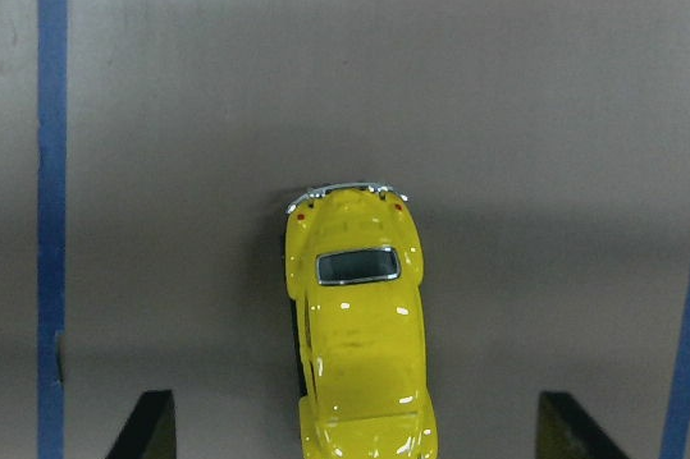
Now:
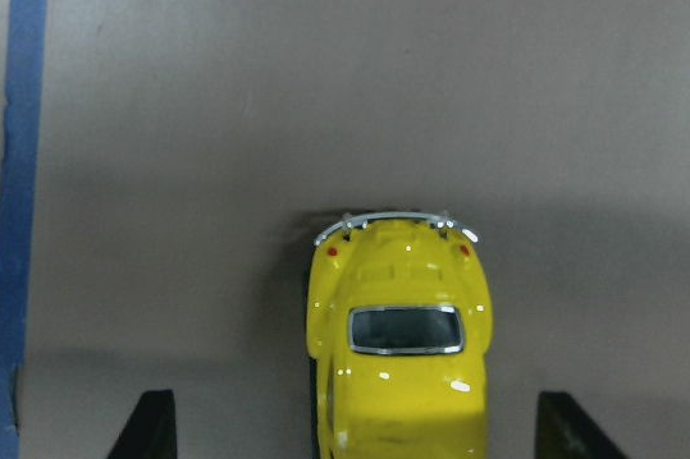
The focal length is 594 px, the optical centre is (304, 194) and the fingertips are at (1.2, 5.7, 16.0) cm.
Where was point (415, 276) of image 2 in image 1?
[363, 228]
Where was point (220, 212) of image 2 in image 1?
[213, 196]
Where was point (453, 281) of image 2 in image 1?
[391, 229]
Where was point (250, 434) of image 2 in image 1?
[248, 369]
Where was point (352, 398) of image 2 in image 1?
[322, 318]
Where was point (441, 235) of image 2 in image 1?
[380, 198]
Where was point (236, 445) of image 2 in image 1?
[238, 379]
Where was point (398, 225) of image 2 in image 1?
[348, 193]
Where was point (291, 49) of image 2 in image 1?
[257, 67]
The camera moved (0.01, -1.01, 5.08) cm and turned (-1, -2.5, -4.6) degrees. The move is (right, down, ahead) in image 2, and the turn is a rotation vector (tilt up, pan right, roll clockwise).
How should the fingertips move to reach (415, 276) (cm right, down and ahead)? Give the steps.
Match in image 1: (363, 228)
Lens distortion: small
Without the rotation = (363, 228) rotated by (1, 2.5, 4.6) degrees = (387, 223)
Parallax in y = 223 - 276 = -53 px
Pixels from centre = 223 - 194 = 29 px
Depth = (focal length × move down - pixels from centre × move ahead) / parallax = (594 × (-1.01) - 29 × 5.08) / (-53) = (-599.94 - 147.32) / (-53) = -747.26 / (-53) = 14.1 cm
Right of the camera = (x - centre x) × depth / focal length = (415 - 304) × 14.1 / 594 = 2.6 cm
Down from the camera = (y - centre y) × depth / focal length = (276 - 194) × 14.1 / 594 = 1.9 cm
From the fingertips = (right, down, depth) - fingertips = (2.6, 1.9, 14.1) - (1.2, 5.7, 16.0) = (1.4, -3.8, -1.9) cm
Between the fingers? no
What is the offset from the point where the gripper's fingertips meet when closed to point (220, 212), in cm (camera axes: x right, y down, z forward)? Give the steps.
Match in image 1: (213, 196)
Lens distortion: small
Without the rotation = (213, 196) rotated by (1, 2.5, 4.6) degrees = (240, 179)
Parallax in y = 179 - 212 = -33 px
Pixels from centre = 179 - 194 = -15 px
Depth = (focal length × move down - pixels from centre × move ahead) / parallax = (594 × (-1.01) - (-15) × 5.08) / (-33) = (-599.94 - (-76.2)) / (-33) = -523.74 / (-33) = 15.9 cm
Right of the camera = (x - centre x) × depth / focal length = (220 - 304) × 15.9 / 594 = -2.2 cm
Down from the camera = (y - centre y) × depth / focal length = (212 - 194) × 15.9 / 594 = 0.5 cm
From the fingertips = (right, down, depth) - fingertips = (-2.2, 0.5, 15.9) - (1.2, 5.7, 16.0) = (-3.4, -5.2, -0.1) cm
Between the fingers? no
